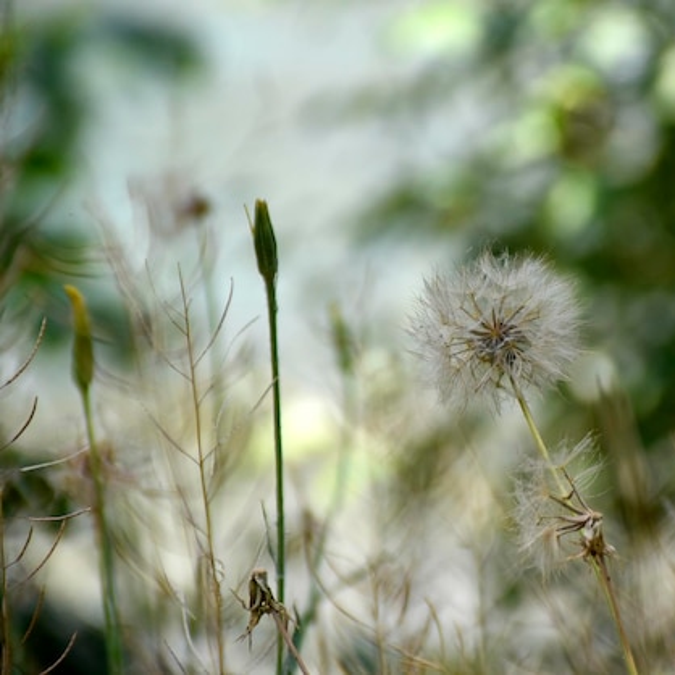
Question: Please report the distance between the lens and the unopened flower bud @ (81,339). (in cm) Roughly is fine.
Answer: 42

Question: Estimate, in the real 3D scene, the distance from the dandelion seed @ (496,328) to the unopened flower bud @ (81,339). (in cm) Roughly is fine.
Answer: 11

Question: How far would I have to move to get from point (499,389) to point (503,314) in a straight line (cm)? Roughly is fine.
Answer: 4

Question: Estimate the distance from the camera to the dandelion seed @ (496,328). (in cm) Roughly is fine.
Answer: 47

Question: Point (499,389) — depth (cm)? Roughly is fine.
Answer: 45

